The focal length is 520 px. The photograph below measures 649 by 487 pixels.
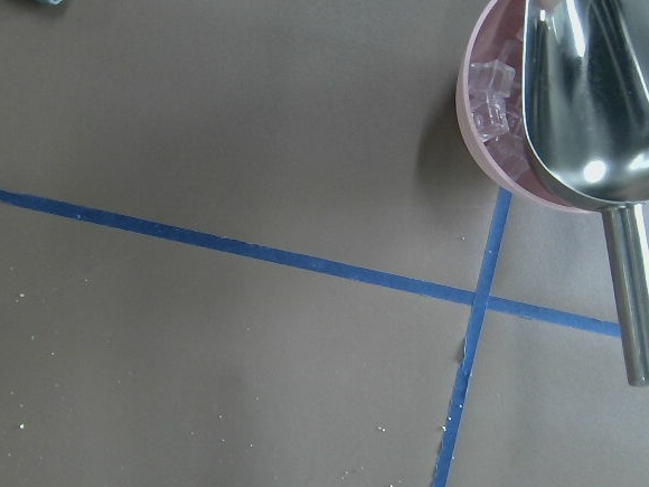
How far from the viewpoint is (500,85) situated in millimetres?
329

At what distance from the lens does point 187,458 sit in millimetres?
359

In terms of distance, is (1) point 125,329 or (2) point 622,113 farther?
(1) point 125,329

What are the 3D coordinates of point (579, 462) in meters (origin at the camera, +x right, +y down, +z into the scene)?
(0.186, 0.160, 0.378)

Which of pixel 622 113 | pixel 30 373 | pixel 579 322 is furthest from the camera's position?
pixel 579 322

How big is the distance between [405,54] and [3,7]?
0.277 meters

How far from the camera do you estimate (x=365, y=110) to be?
36.6 centimetres

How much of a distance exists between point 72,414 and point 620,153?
1.259ft

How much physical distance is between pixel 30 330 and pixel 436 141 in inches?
12.26

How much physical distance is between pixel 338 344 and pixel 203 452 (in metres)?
0.121

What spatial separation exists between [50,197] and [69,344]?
101 millimetres

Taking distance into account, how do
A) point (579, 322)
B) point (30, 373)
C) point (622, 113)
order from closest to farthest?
point (622, 113), point (30, 373), point (579, 322)

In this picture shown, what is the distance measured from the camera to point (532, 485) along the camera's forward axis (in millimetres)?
375

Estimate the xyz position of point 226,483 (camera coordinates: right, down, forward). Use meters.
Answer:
(-0.069, 0.168, 0.361)

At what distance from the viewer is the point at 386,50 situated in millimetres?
367

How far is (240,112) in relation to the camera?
1.182 feet

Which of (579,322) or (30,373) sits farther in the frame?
(579,322)

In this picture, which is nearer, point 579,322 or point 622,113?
point 622,113

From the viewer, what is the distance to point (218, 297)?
0.360 m

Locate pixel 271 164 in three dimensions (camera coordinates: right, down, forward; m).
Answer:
(-0.037, -0.056, 0.362)

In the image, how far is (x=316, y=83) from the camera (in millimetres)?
364

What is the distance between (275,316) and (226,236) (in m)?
0.065

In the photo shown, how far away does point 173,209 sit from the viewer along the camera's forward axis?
357mm
